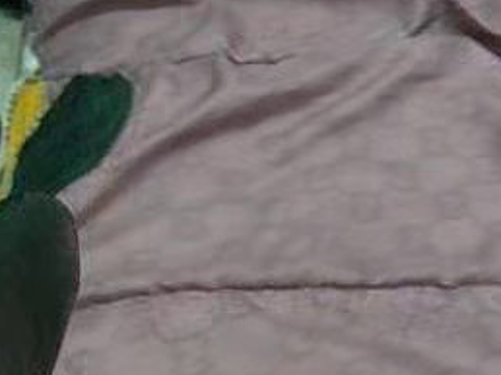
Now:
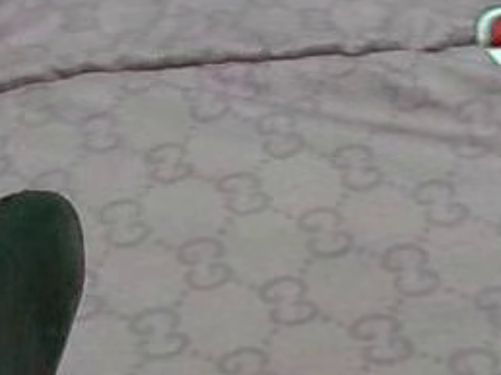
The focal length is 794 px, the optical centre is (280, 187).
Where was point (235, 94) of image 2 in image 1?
[327, 325]
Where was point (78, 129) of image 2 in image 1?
[178, 354]
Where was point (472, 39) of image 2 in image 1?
out of view
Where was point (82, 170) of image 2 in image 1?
out of view
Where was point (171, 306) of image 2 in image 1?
out of view
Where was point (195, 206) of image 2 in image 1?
out of view
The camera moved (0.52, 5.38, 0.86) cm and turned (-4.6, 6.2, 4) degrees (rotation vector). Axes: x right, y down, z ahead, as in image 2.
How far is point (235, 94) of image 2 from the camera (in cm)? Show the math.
Match in image 1: (327, 325)
Lens distortion: small
With the camera's turn undone = (327, 325) rotated by (4.6, -6.2, -4) degrees = (248, 259)
Shift in y = 259 - 94 = 165 px
Pixels from centre = 259 - 187 = 72 px
Depth = (focal length * move down - pixels from centre * move ahead) / shift = (794 * 5.38 - 72 * 0.86) / 165 = (4271.72 - 61.92) / 165 = 4209.8 / 165 = 25.5 cm
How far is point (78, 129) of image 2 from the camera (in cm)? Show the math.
Match in image 1: (178, 354)
Lens distortion: small
With the camera's turn undone = (178, 354) rotated by (4.6, -6.2, -4) degrees = (101, 301)
Shift in y = 301 - 129 = 172 px
Pixels from centre = 301 - 187 = 114 px
Depth = (focal length * move down - pixels from centre * move ahead) / shift = (794 * 5.38 - 114 * 0.86) / 172 = (4271.72 - 98.04) / 172 = 4173.68 / 172 = 24.3 cm
